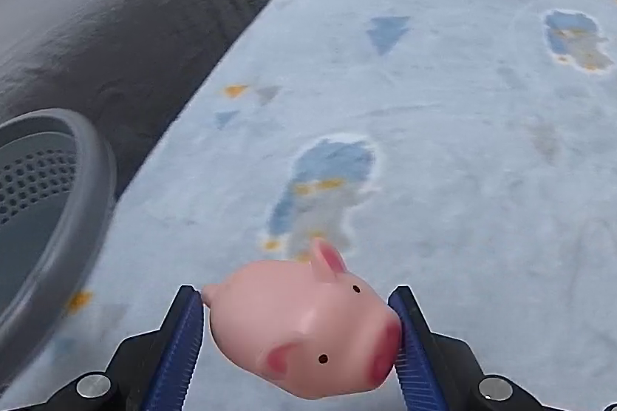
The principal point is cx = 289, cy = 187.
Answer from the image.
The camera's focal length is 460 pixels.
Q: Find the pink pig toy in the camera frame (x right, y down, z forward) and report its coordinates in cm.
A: (0.3, 3.0, 9.4)
